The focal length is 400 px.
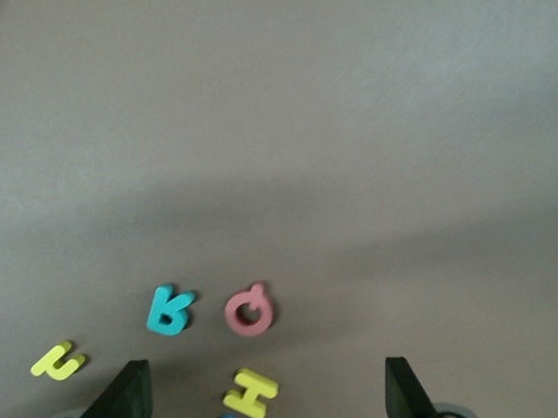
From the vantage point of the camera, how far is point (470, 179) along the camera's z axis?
25.4 cm

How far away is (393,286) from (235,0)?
0.21 m

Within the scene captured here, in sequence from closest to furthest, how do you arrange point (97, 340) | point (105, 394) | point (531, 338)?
point (105, 394), point (531, 338), point (97, 340)

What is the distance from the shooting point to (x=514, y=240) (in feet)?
0.84

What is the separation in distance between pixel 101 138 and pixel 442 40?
22.9cm

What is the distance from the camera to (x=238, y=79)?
25.8 cm

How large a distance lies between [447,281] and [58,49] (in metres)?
0.30

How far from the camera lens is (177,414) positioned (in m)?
0.30

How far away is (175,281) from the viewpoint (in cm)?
28.4

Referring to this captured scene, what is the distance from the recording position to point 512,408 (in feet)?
0.91

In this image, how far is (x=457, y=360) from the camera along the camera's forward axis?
274 millimetres

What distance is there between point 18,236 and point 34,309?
56 mm

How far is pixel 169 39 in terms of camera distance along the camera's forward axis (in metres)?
0.26

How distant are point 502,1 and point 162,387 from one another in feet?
1.14

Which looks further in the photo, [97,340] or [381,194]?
[97,340]

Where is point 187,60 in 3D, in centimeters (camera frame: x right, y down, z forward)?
(-5.8, -9.5, 25.9)

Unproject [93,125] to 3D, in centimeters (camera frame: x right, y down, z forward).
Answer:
(-12.4, -5.6, 27.1)

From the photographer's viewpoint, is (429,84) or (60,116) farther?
(60,116)

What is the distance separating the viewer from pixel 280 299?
27.9 cm

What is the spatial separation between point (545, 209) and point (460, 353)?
11.4cm

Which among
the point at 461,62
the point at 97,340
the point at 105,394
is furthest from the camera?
the point at 97,340

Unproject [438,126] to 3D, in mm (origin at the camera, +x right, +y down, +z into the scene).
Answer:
(102, -53, 251)

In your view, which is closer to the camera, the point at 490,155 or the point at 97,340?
the point at 490,155
